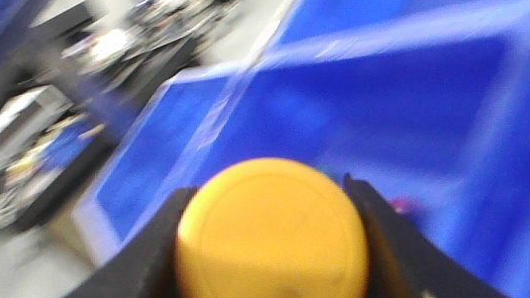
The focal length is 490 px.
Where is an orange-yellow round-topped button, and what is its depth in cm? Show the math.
Pixel: (274, 260)
Edge pixels: (176, 247), (367, 247)
Apparent size = 367 − 176 = 191 px
Physical size ≈ 3.5 cm
Depth = focal length × physical size / apparent size = 490 × 3.5 / 191 = 9.0 cm
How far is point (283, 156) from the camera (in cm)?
68.9
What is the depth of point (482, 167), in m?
0.280
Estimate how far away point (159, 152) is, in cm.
106.4
